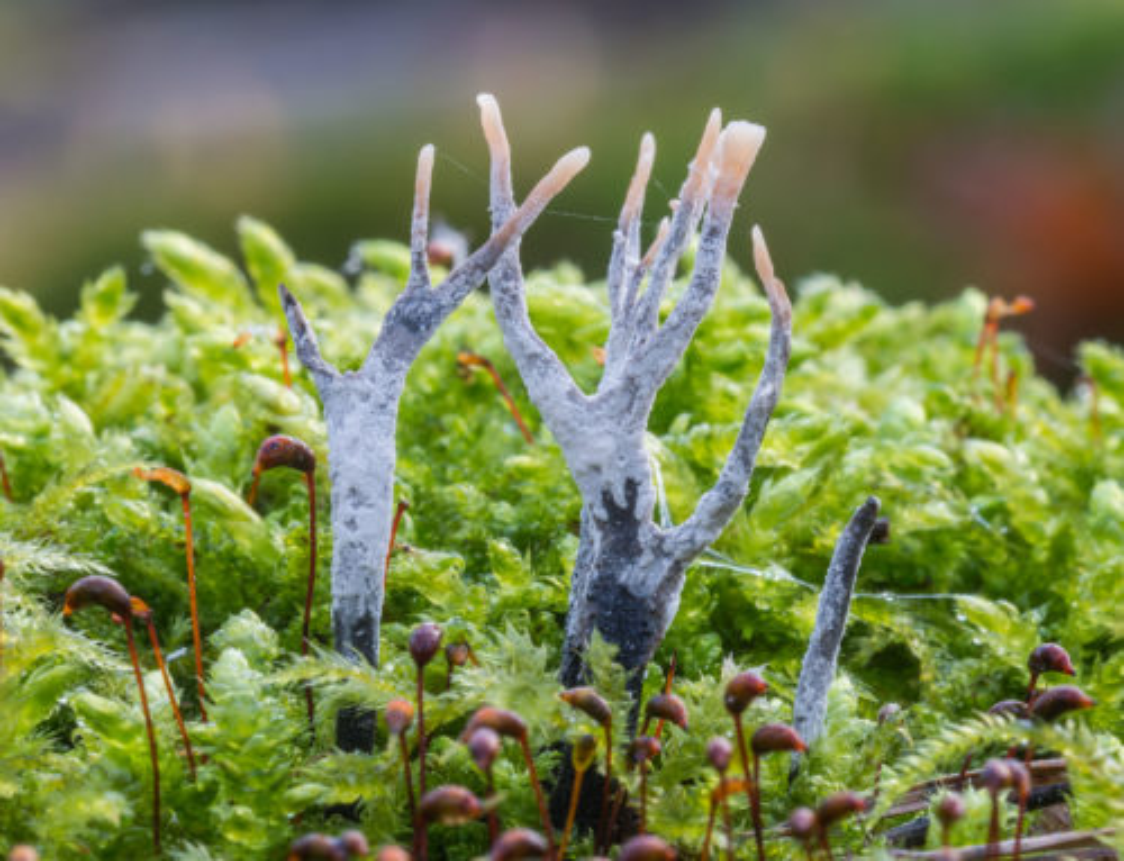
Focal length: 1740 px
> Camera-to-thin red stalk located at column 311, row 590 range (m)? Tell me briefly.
Roughly 0.094 m.
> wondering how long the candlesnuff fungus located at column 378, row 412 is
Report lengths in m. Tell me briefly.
About 0.030 m, I think.
